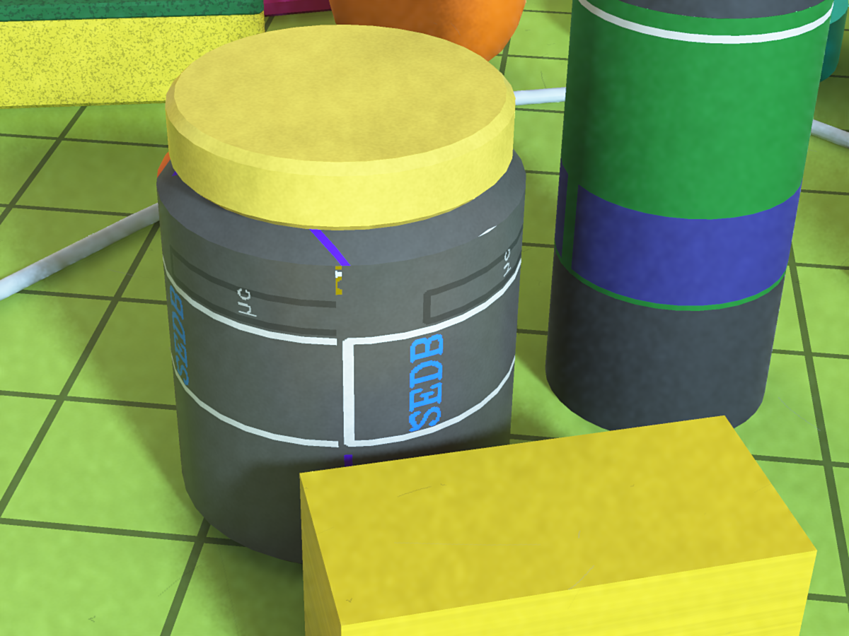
camera range to the spot at pixel 176,4: 53.0 centimeters
depth to the jar at 335,263: 29.1 centimeters
the spot at pixel 560,138 depth: 53.3 centimeters
range to the spot at pixel 57,29: 52.9 centimeters
camera-to-spot at pixel 20,14 distance: 52.5 centimeters
deeper of the spot at pixel 342,15 and the spot at pixel 250,226: The spot at pixel 342,15
the spot at pixel 57,29 to the jar at 335,263 straight line: 27.9 centimeters
depth of the spot at pixel 42,601: 33.1 centimeters
